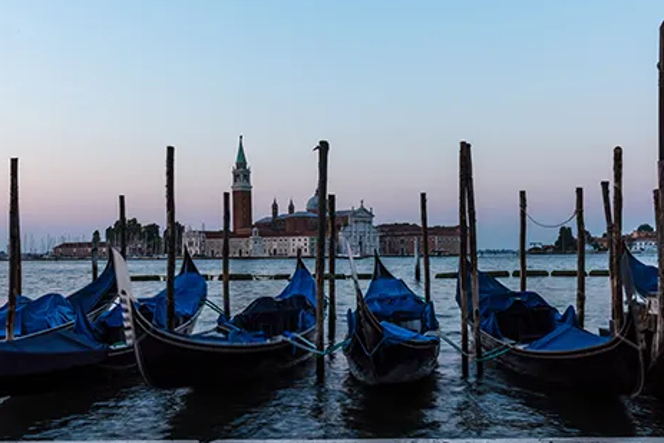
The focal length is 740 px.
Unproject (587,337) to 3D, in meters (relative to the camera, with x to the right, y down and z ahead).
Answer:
(2.67, 1.21, 7.80)

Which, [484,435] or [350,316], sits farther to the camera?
[350,316]

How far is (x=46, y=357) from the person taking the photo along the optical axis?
286 inches

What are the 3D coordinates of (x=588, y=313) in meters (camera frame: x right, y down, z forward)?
(7.70, 2.75, 22.36)

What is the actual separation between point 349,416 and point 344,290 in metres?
36.3

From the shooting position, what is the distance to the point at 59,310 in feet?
34.2

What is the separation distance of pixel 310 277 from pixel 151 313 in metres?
2.88

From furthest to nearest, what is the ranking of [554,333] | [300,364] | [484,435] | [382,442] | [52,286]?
[52,286]
[300,364]
[554,333]
[484,435]
[382,442]

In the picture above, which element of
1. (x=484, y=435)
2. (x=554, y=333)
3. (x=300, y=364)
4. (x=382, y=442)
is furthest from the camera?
(x=300, y=364)

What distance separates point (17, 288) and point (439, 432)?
6.35 m

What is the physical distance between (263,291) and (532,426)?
1301 inches

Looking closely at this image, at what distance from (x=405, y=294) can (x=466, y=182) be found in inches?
91.3

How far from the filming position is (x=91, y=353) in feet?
25.6

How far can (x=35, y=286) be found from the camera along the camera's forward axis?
48190 millimetres

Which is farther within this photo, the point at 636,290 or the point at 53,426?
the point at 636,290

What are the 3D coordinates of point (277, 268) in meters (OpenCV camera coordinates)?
(-5.74, 4.98, 77.77)

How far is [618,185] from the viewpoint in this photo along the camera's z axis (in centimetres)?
955

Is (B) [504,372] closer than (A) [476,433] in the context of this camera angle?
No

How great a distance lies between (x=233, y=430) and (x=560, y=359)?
345 cm

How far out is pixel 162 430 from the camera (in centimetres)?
697

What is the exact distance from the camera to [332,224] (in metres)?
11.1

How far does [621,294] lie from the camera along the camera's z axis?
30.6ft

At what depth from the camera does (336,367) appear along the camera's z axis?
35.3 feet
